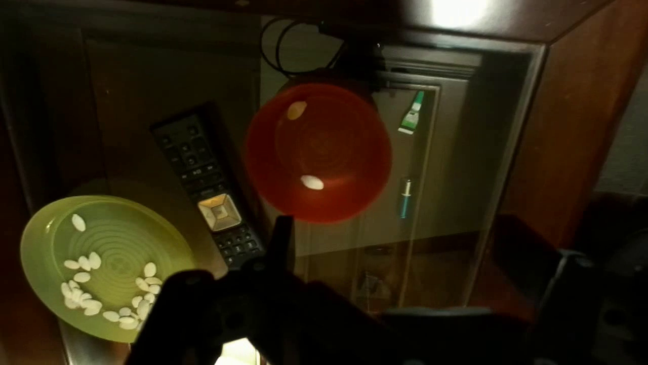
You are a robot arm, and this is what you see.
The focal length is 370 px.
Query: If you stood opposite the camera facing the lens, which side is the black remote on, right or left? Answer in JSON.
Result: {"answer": "right"}
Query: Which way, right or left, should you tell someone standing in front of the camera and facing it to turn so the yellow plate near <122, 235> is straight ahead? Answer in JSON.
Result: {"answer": "right"}
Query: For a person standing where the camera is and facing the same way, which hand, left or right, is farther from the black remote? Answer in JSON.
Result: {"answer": "right"}
